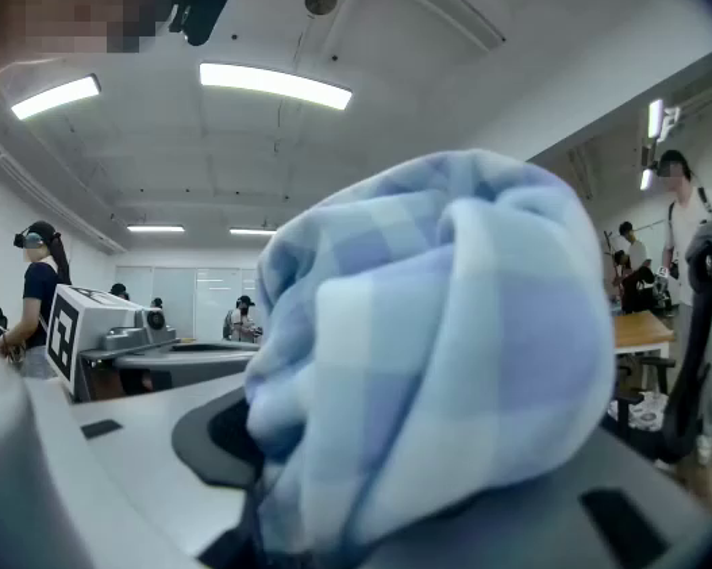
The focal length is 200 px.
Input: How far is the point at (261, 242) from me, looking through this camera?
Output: 453.0 cm
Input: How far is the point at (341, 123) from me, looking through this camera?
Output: 221.3 cm
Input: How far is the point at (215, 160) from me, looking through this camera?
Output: 244.6 cm
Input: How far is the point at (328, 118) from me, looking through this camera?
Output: 210.2 cm
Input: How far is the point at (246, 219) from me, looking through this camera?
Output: 421.0 cm
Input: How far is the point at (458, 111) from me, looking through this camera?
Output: 155.7 cm
